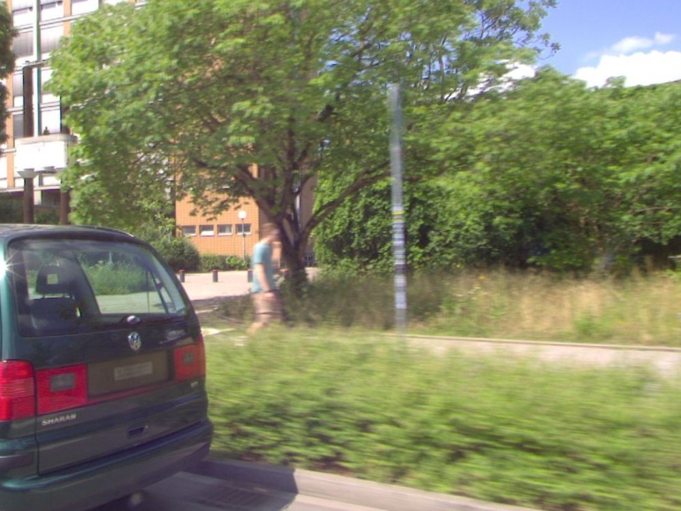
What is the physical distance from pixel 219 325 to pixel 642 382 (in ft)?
10.0

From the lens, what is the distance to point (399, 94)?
21.6ft

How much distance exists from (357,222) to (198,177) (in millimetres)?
6285

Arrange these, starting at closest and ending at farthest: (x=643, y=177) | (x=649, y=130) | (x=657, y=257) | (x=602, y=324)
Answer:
(x=602, y=324) → (x=643, y=177) → (x=649, y=130) → (x=657, y=257)

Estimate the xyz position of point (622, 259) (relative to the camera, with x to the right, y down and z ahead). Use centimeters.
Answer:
(651, 10, 1704)

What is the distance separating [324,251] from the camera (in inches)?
967

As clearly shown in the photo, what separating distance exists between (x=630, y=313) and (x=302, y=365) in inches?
272

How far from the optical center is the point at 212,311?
380 cm

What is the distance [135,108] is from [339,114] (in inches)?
346

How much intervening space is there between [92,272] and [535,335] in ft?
26.3

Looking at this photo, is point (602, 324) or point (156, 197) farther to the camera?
point (156, 197)

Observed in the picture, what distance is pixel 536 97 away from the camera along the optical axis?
12412mm

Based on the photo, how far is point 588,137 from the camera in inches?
524

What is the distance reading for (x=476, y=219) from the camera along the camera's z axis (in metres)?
20.4

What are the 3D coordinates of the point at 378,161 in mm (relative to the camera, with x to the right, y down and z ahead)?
(983, -2541, 19224)

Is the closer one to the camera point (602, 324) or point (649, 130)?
point (602, 324)

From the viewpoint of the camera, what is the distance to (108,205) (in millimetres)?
12980

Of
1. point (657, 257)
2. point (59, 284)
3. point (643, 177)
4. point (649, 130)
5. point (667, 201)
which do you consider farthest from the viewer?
point (657, 257)

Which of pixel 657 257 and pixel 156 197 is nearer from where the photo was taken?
pixel 156 197

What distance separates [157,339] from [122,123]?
7.80 metres

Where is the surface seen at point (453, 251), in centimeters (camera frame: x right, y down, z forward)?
(325, -11, 2061)

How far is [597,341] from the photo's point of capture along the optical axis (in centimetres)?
1022

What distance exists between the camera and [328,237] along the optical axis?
2378 centimetres
